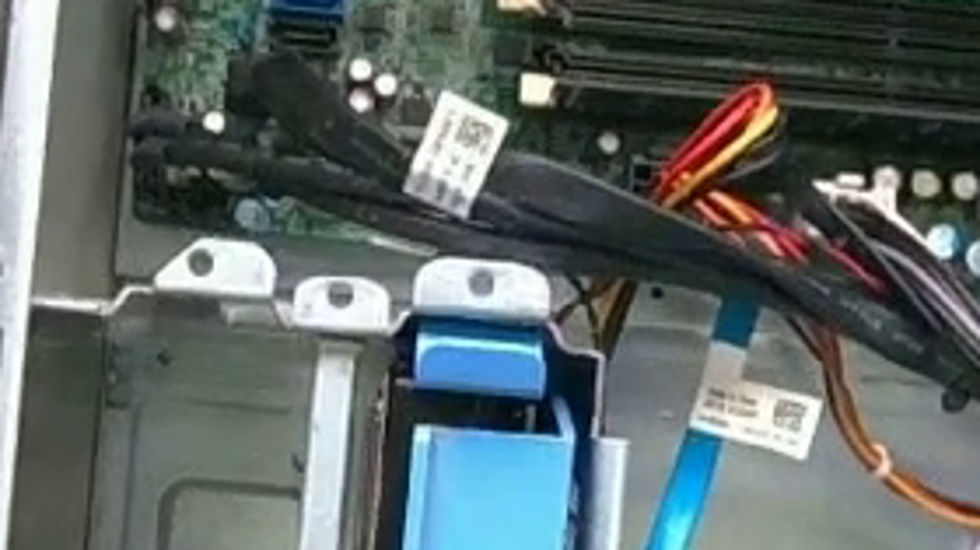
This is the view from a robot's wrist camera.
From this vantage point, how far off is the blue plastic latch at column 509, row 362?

17.6 cm

